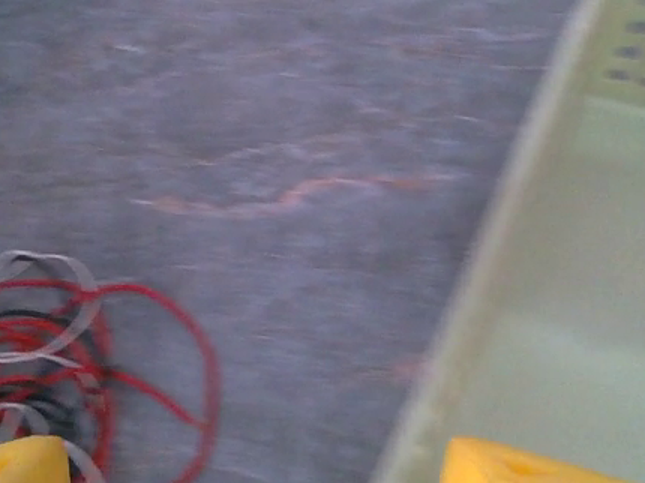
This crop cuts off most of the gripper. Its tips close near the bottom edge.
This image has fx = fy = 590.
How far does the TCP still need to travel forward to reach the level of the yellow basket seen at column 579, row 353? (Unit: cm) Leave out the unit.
14.7
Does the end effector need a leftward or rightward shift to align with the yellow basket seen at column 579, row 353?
right
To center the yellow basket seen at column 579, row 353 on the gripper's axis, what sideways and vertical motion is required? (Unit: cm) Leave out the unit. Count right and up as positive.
(14.8, -8.8)
